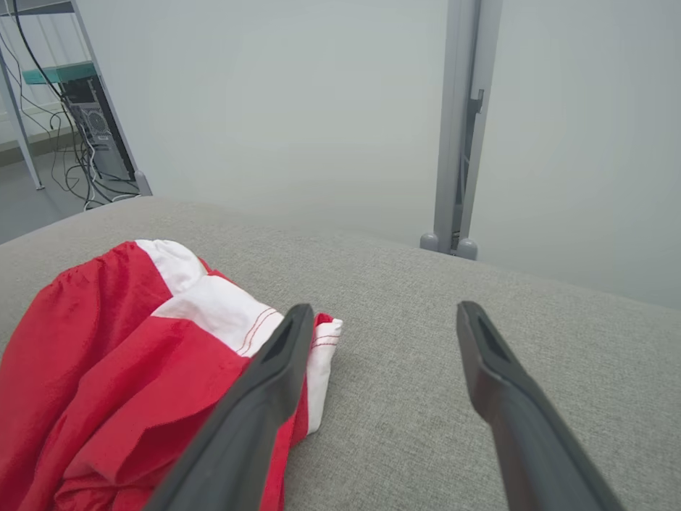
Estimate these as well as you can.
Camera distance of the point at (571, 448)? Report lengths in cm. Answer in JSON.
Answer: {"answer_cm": 5.5}
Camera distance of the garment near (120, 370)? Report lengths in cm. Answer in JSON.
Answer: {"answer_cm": 20.5}
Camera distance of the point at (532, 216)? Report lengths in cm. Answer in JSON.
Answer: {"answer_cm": 57.8}
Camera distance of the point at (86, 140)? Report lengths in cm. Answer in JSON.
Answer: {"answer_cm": 161.7}
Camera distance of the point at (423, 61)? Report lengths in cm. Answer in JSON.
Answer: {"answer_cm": 56.5}
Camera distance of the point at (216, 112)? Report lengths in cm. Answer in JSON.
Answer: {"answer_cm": 86.5}
